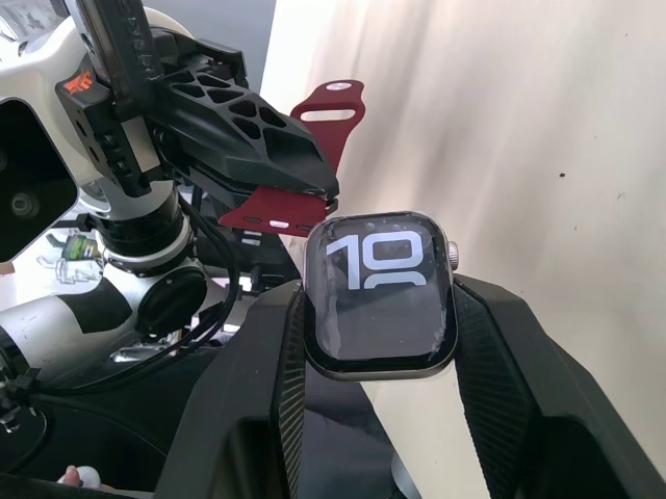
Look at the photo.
**So how far away from us is point [316, 38] in this picture in millimetres?**
409 mm

**Find the depth of point [195, 277]. Answer in millimetres.**
321 mm

**Out of point [587, 81] and point [443, 276], which one is the farther away?**
point [587, 81]

**How much distance separates the camera from point [216, 152] in millimetres?**
118 mm

